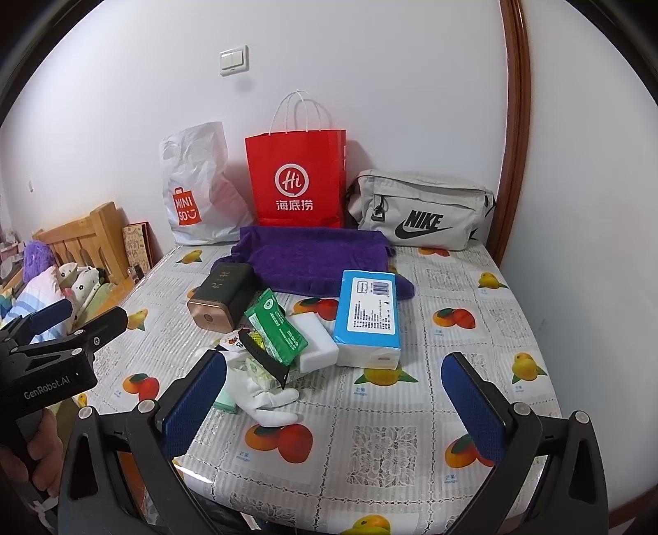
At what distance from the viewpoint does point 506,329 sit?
0.383 metres

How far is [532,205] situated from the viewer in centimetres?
51.5

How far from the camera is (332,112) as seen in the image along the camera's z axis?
569 mm

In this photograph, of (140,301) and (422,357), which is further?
(140,301)

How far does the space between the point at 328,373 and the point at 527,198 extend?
2.265 ft

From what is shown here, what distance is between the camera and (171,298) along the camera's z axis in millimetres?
463

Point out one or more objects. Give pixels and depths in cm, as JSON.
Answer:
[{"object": "white block", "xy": [317, 344], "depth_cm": 30.4}, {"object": "table", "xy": [370, 449], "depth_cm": 24.5}, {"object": "blue tissue pack", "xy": [368, 313], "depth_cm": 35.1}]

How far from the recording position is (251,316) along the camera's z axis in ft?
1.168

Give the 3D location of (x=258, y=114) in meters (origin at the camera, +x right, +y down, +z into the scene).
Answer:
(-0.215, -0.466, 0.578)

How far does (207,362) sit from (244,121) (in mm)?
728

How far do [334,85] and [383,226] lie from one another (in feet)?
1.332

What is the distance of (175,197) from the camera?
1.763 ft

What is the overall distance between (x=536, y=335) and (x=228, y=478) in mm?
720

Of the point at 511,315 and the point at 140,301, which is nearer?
the point at 511,315

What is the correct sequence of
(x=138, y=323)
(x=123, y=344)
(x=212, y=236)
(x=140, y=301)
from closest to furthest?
(x=123, y=344)
(x=138, y=323)
(x=140, y=301)
(x=212, y=236)

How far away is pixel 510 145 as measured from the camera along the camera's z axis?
1.696 feet

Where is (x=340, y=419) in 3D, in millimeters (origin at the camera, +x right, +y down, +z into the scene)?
(7, 172, 281)

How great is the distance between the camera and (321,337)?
1.032ft
